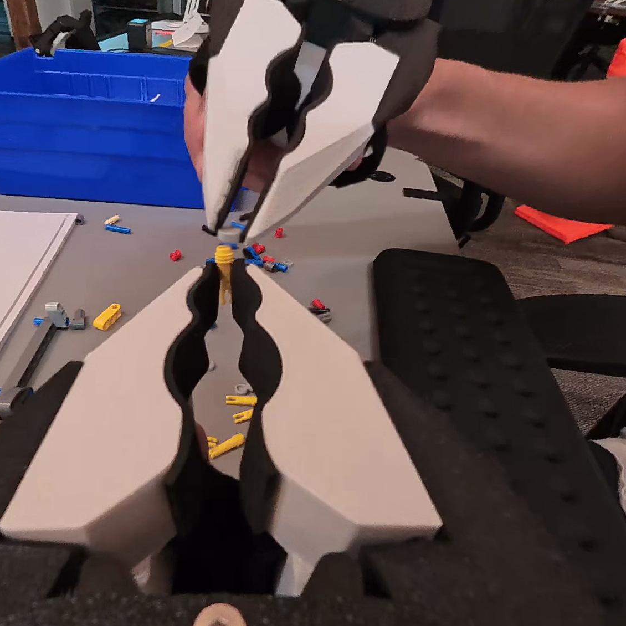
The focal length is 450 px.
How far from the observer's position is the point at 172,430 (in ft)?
0.25

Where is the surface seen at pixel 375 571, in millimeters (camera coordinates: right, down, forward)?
(7, 35, 62)

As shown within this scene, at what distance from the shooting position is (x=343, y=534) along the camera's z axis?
0.07 m

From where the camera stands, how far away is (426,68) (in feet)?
0.62

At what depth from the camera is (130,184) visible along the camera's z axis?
41.6cm

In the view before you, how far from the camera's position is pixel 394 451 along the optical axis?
8.0 cm

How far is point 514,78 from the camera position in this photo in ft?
1.01

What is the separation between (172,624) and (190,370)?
5.8 centimetres

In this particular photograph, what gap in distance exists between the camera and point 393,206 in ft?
1.67

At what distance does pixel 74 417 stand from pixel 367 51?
17.4cm

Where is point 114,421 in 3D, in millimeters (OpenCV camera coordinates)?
(-37, 20, 76)

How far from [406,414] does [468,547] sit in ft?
0.09

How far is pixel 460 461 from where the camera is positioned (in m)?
0.08

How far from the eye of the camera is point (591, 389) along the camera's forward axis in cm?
143.3

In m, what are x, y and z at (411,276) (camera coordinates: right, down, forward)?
(0.070, -0.028, 0.365)
